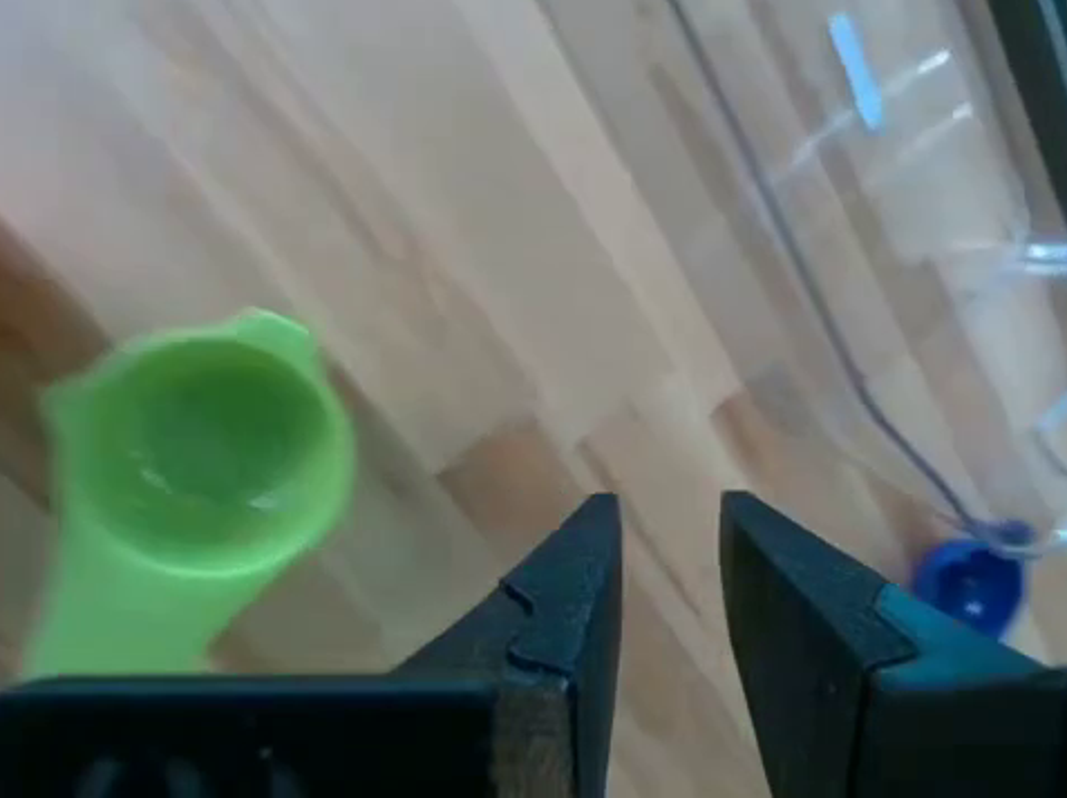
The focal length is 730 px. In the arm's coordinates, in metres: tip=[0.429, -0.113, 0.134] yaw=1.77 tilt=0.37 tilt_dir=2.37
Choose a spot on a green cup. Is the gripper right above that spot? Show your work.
Green cup: at (204, 448)
Where the gripper would land: (512, 391)
Gap right in the image ≈ -0.091 m
Gap up in the image ≈ -0.011 m
Image right, in the arm's axes = (cos(yaw), sin(yaw)) = (cos(1.77), sin(1.77)) = (-0.198, 0.980)
Image up, in the arm's axes = (-sin(yaw), cos(yaw)) = (-0.980, -0.198)
Move = gap right × image right + gap up × image up = -0.091 × (-0.198, 0.980) + (-0.011) × (-0.980, -0.198) = (0.029, -0.087) m
New position = tip + move = (0.429, -0.113) + (0.029, -0.087) = (0.458, -0.200) m
Distance to move = √(0.029² + (-0.087)²) = 0.092 m
Lined up (within 0.02 m)? 0.092 ≥ 0.02, so no
